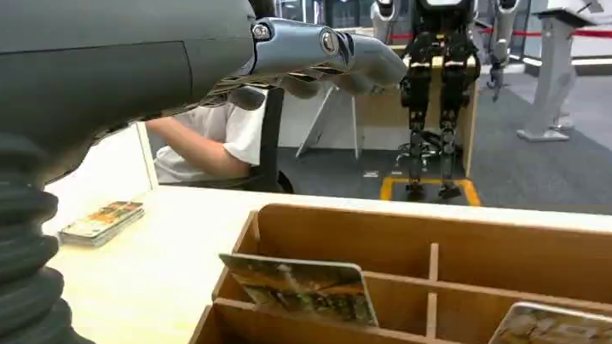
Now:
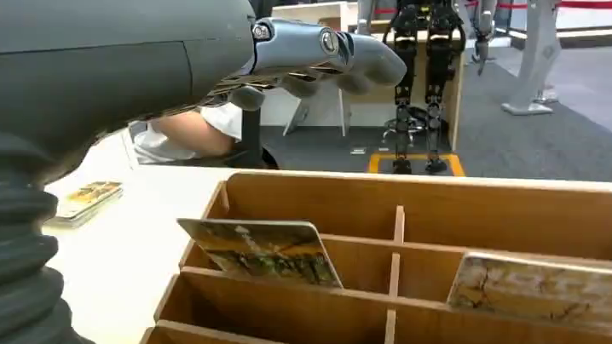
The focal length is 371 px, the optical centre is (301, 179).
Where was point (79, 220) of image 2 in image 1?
[100, 239]
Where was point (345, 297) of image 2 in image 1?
[381, 337]
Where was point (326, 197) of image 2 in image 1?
[358, 231]
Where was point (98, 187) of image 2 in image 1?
[120, 207]
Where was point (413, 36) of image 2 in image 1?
[428, 62]
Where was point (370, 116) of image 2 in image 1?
[383, 139]
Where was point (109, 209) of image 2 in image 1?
[131, 230]
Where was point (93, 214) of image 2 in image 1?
[114, 234]
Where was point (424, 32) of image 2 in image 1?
[439, 59]
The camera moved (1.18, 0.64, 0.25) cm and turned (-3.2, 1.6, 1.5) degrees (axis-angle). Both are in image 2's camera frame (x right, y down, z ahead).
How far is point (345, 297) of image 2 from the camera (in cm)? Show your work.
Match in image 1: (381, 337)
Lens distortion: small
Corrected for the turn = (381, 337) rotated by (3.2, -1.6, -1.5) degrees = (372, 310)
Parallax in x = 372 - 345 = 27 px
Pixels from centre = 372 - 301 = 71 px
Depth = (focal length * move right - pixels from centre * move ahead) / parallax = (371 * 1.18 - 71 * 0.25) / 27 = (437.78 - 17.75) / 27 = 420.03 / 27 = 15.6 cm
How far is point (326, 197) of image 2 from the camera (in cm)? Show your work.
Match in image 1: (358, 231)
Lens distortion: small
Corrected for the turn = (358, 231) rotated by (3.2, -1.6, -1.5) degrees = (348, 208)
Parallax in x = 348 - 326 = 22 px
Pixels from centre = 348 - 301 = 47 px
Depth = (focal length * move right - pixels from centre * move ahead) / parallax = (371 * 1.18 - 47 * 0.25) / 22 = (437.78 - 11.75) / 22 = 426.03 / 22 = 19.4 cm
